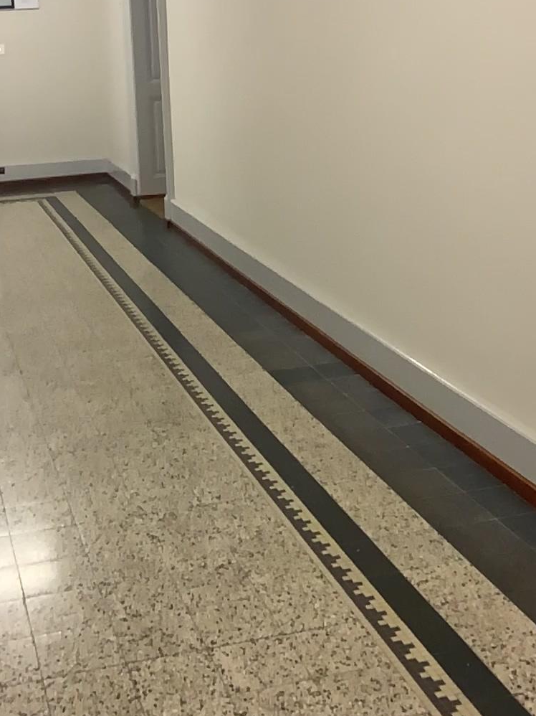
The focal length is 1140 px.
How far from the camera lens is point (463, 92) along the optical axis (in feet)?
12.3

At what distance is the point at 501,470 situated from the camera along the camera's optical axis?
378 cm

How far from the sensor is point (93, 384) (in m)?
4.75

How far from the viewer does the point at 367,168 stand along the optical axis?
459cm

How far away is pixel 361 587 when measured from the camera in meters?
3.07

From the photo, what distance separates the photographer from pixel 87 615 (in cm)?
298

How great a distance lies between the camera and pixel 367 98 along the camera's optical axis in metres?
4.51

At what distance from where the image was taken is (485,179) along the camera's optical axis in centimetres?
369

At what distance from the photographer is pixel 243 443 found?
4083 mm

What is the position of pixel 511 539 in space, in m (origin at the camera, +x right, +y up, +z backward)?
(0.69, -0.52, -3.30)

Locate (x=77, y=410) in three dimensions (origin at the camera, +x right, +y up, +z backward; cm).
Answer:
(-75, -21, -445)

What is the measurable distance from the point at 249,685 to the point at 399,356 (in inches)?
80.3

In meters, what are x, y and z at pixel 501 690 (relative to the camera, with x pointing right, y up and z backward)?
(0.52, -0.74, -2.60)
